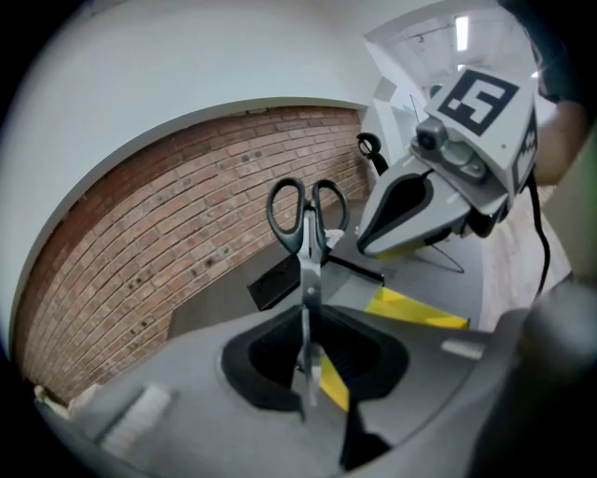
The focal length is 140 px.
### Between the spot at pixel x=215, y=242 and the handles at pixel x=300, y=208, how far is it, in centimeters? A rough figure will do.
I get 63 centimeters.

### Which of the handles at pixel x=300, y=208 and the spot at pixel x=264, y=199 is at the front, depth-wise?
The handles at pixel x=300, y=208 is in front.

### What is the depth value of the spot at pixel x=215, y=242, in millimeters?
Approximately 589 millimeters.

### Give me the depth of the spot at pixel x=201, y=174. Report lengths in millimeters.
That's 503 millimeters.

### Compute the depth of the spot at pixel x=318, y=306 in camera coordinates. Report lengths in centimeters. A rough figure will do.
The camera is 10 centimeters from the spot at pixel x=318, y=306.

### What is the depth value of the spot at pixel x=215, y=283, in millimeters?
Close to 579 millimeters.

